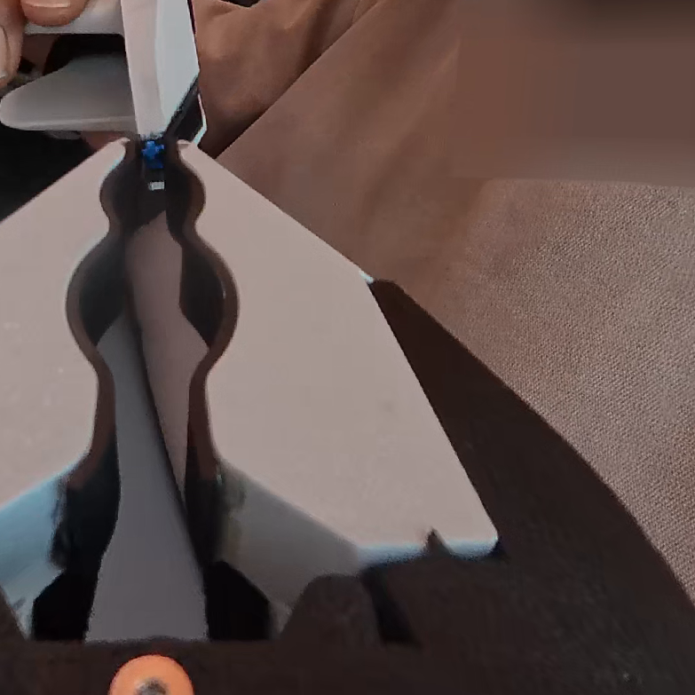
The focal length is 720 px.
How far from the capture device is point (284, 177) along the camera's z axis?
343 mm

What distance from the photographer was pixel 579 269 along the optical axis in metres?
0.274

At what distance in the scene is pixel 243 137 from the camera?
38.1 centimetres

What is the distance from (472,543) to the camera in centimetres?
7.4

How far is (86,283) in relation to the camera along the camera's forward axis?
91mm

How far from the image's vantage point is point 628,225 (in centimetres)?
27.5

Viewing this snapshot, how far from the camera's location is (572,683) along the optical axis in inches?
2.65
